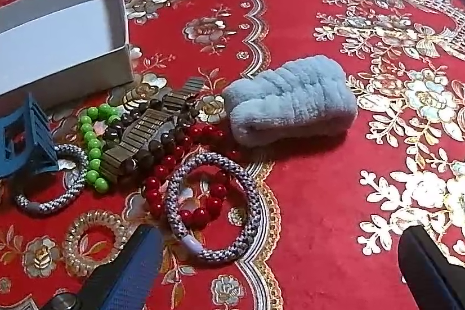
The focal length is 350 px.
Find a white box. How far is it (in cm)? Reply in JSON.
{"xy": [57, 44], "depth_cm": 30.9}
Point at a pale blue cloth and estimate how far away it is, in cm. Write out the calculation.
Pixel: (304, 98)
Edge pixels: (228, 115), (350, 90)
Span in the image = √((350 - 228)² + (115 - 90)²) = 125 px
Real span ≈ 7.9 cm
Depth = focal length × real span / span in the image = 350 × 7.9 / 125 = 22.1 cm
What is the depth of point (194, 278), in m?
0.168
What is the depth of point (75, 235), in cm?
17.1
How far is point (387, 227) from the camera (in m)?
0.192
